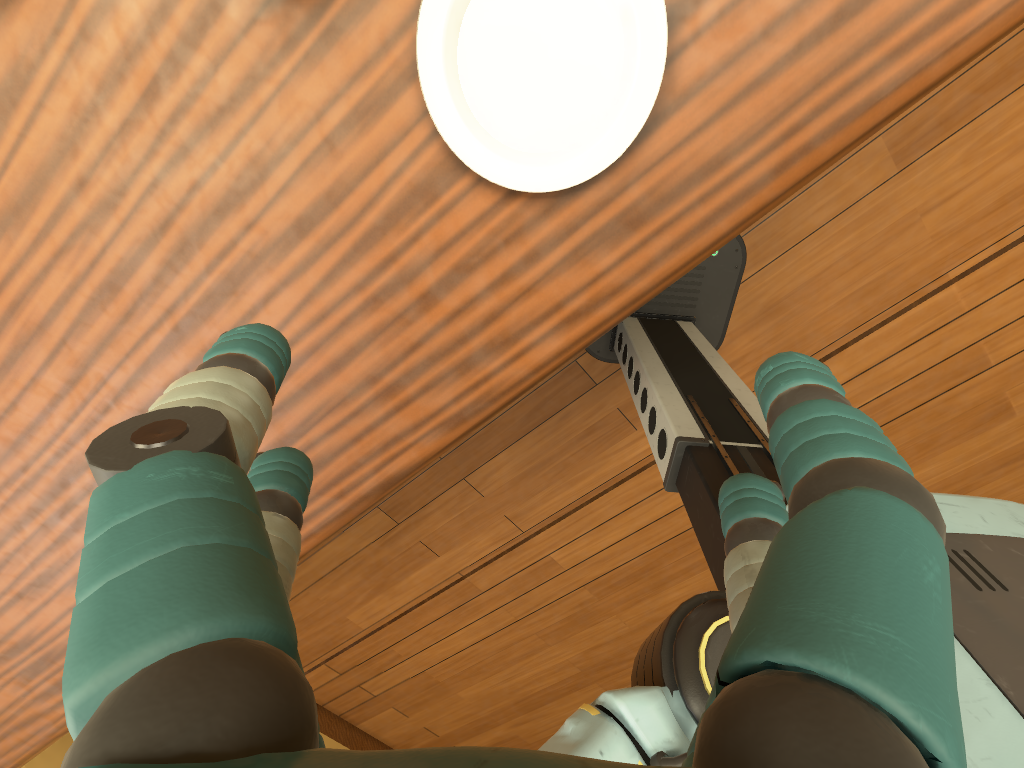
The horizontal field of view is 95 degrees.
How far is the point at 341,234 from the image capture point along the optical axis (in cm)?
54.6

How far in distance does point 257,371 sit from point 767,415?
110 millimetres

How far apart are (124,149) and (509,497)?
1.728 m

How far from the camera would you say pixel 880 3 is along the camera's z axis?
42.8 cm

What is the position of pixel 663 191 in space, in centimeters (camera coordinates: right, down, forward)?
(16.4, -20.8, 50.8)

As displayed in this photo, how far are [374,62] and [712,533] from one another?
2.293ft

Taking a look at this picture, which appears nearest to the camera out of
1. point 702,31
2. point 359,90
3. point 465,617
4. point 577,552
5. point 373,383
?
point 702,31

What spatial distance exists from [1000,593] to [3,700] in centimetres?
171.7

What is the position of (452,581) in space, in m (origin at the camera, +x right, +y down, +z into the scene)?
(-0.287, 0.954, 2.273)

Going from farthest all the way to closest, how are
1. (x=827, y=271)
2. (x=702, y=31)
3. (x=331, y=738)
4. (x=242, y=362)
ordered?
(x=331, y=738) > (x=827, y=271) > (x=702, y=31) > (x=242, y=362)

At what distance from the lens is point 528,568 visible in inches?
86.93

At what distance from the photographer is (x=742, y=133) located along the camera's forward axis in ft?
1.576

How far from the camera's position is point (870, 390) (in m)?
1.712

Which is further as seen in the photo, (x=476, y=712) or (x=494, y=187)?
(x=476, y=712)

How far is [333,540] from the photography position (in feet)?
7.173

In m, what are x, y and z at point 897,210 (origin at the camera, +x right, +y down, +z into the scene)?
(1.176, -0.529, 1.436)

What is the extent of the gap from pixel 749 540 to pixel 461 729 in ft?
11.330

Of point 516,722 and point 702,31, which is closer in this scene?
point 702,31

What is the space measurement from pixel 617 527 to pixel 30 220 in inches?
79.00

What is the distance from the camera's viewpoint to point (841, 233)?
147.4 centimetres

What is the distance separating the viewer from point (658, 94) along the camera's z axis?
46.8 cm

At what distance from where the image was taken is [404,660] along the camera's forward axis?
2.574 m

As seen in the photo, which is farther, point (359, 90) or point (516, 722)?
point (516, 722)
